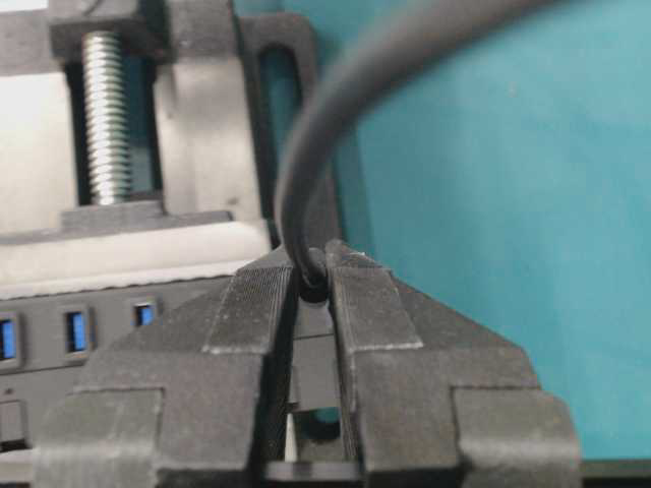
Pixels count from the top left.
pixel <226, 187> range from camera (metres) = 0.246
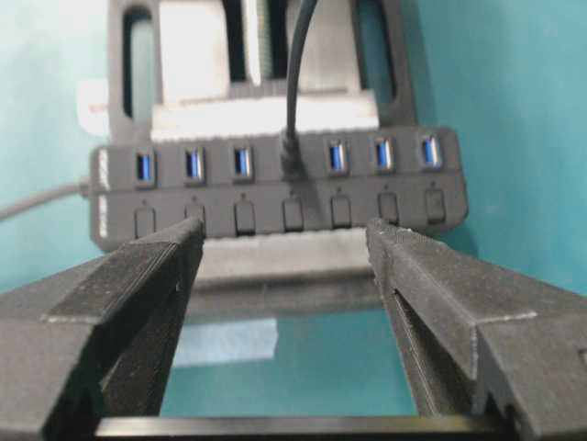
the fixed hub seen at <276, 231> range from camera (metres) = 0.253
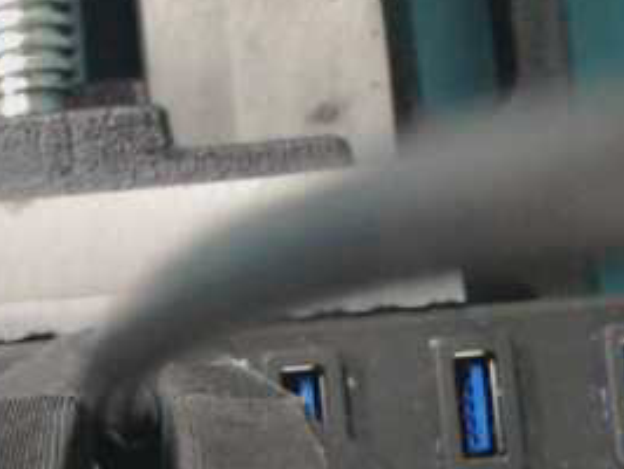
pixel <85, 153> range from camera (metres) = 0.191
